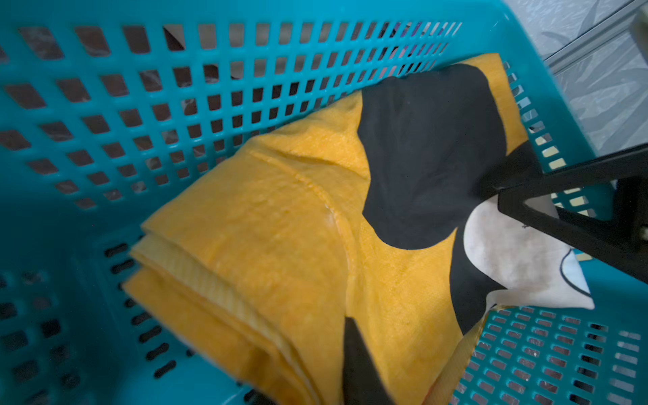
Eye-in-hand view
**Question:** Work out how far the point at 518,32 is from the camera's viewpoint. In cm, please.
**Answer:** 19.1

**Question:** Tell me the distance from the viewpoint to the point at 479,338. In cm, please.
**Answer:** 19.4

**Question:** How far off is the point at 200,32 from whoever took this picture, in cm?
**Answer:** 8.4

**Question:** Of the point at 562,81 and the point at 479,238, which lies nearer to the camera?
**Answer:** point at 479,238

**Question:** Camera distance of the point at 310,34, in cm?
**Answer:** 10.3

